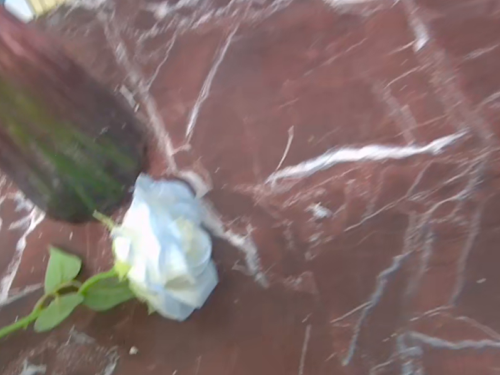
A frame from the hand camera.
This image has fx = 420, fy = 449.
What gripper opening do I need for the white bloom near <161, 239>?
about 0.058 meters
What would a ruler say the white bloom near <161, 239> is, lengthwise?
about 0.087 meters
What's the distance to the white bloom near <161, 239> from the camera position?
about 0.246 meters
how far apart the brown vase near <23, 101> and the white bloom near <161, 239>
about 0.114 meters
